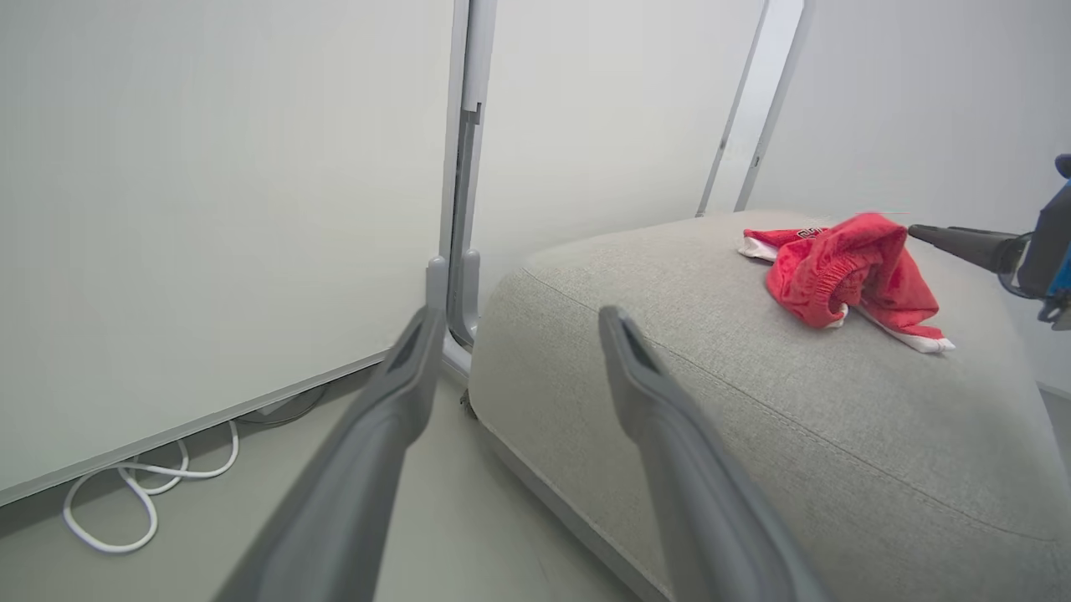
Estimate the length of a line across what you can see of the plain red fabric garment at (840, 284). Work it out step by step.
True span ≈ 14.0 cm
Endpoints: (772, 294), (920, 274)
Apparent span = sqrt((920 - 772)^2 + (294 - 274)^2) = 149 px
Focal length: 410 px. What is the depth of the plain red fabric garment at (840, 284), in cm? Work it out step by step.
Depth = focal length * true span / apparent span = 410 * 14.0 / 149 = 38.5 cm
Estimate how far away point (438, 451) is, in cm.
64.0
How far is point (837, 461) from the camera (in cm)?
27.7
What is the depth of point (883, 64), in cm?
103.7
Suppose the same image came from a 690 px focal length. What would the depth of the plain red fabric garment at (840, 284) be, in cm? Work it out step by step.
Depth = focal length * true span / apparent span = 690 * 14.0 / 149 = 64.8 cm
